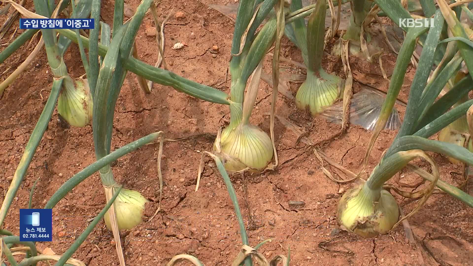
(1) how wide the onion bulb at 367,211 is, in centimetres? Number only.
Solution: 8.5
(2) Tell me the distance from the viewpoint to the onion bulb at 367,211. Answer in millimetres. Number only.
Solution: 896
